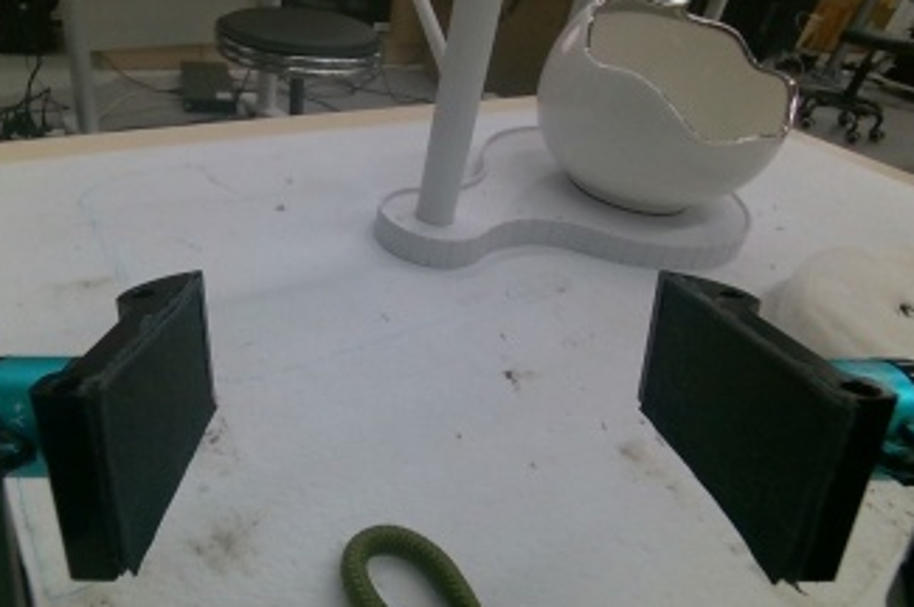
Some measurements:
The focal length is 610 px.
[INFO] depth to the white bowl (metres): 0.293
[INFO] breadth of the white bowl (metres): 0.129
